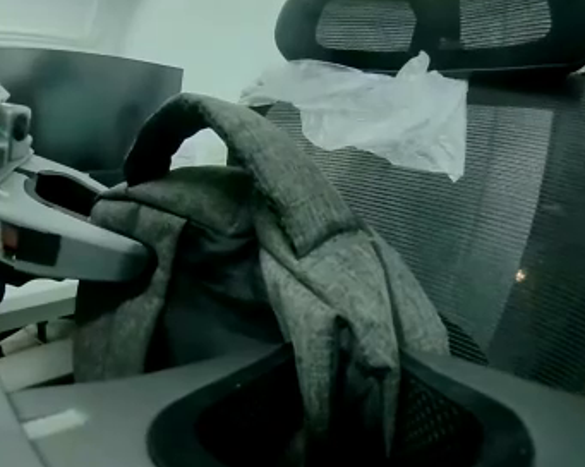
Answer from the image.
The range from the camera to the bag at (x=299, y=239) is 10 cm.
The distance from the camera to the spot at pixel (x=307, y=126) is 28 cm.
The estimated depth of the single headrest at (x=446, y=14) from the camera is 20 cm.
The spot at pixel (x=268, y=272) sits 10 cm from the camera.
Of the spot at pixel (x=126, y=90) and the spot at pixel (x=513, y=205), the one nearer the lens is the spot at pixel (x=513, y=205).
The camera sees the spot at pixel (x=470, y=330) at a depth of 18 cm.
